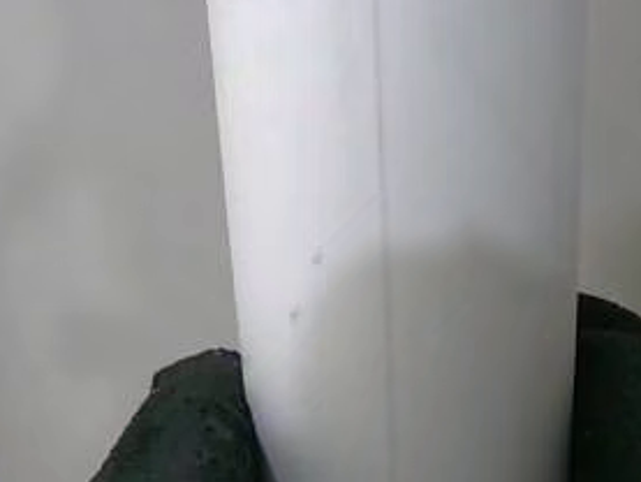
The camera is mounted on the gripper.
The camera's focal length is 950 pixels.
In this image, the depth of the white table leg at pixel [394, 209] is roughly 0.068 meters.
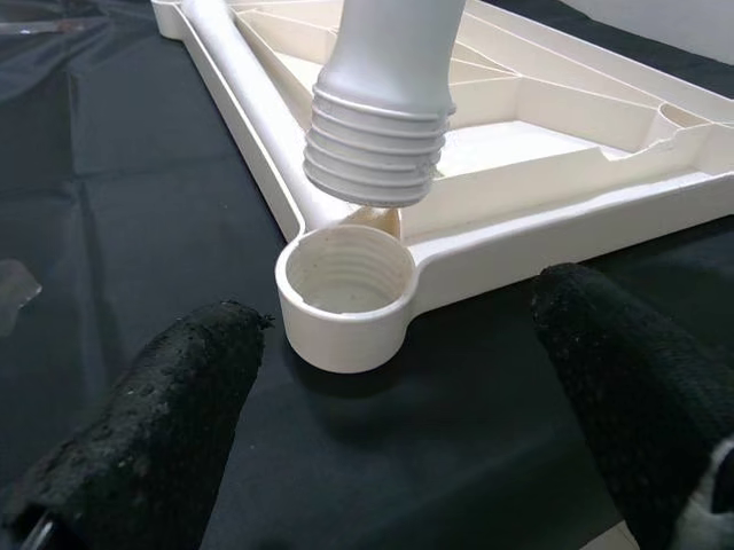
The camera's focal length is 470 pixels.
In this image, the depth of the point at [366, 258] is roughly 0.198 meters.
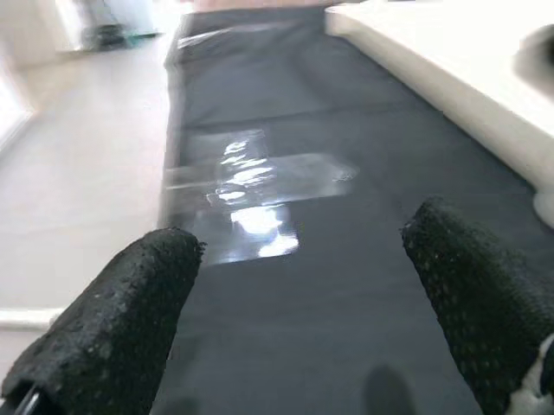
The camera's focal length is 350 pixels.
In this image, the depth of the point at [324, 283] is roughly 0.178 meters.
